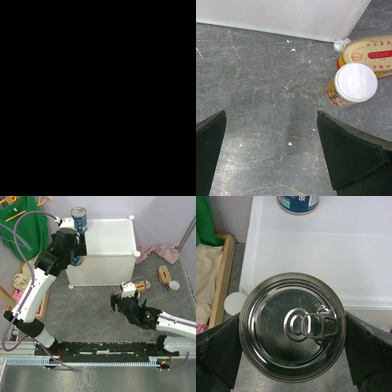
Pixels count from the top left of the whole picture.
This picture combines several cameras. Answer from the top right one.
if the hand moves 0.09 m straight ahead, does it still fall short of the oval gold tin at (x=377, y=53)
yes
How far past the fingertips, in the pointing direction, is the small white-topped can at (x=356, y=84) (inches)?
3.8 in
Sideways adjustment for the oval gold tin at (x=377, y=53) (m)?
0.200 m right
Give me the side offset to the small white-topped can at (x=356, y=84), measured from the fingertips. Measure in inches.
5.4 in right
